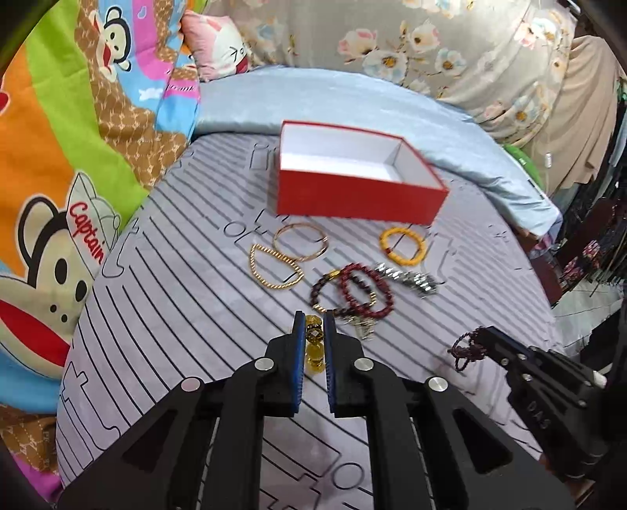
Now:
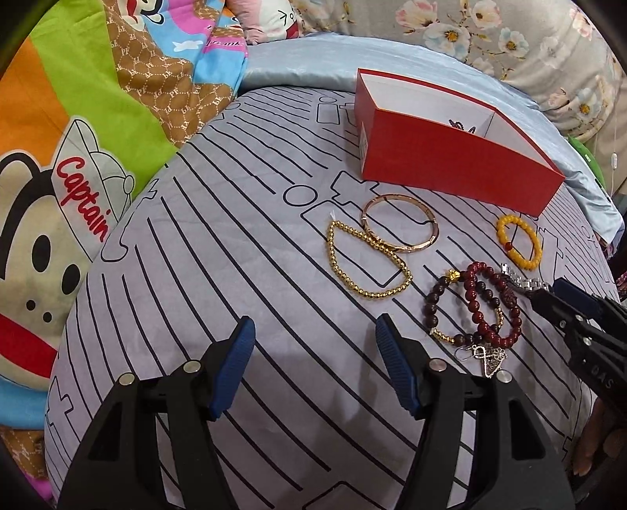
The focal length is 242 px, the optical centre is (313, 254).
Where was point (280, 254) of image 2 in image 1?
[222, 267]
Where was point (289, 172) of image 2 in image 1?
[228, 212]
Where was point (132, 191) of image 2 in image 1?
[119, 227]
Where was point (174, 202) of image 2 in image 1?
[152, 235]
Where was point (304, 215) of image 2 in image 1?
[236, 242]
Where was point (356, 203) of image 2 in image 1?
[270, 232]
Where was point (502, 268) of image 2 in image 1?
[379, 266]
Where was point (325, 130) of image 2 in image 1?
[255, 176]
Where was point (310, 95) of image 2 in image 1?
[247, 142]
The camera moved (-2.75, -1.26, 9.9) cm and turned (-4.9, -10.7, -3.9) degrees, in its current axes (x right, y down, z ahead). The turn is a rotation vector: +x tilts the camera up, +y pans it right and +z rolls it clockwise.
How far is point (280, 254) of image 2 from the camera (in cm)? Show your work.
Same point in image 1: (222, 267)
Lens distortion: small
With the camera's turn undone = (222, 267) rotated by (4.9, 10.7, 3.9) degrees = (271, 242)
Parallax in y = 242 − 254 = -12 px
Pixels from centre = 242 − 254 = -12 px
Depth = (focal length × move down − pixels from centre × move ahead) / parallax = (242 × (-1.26) − (-12) × 9.9) / (-12) = (-304.92 − (-118.8)) / (-12) = -186.12 / (-12) = 15.5 cm
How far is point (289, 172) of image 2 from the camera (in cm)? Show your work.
Same point in image 1: (228, 212)
Lens distortion: small
With the camera's turn undone = (228, 212) rotated by (4.9, 10.7, 3.9) degrees = (279, 189)
Parallax in y = 189 − 172 = 17 px
Pixels from centre = 189 − 254 = -65 px
Depth = (focal length × move down − pixels from centre × move ahead) / parallax = (242 × (-1.26) − (-65) × 9.9) / 17 = (-304.92 − (-643.5)) / 17 = 338.58 / 17 = 19.9 cm
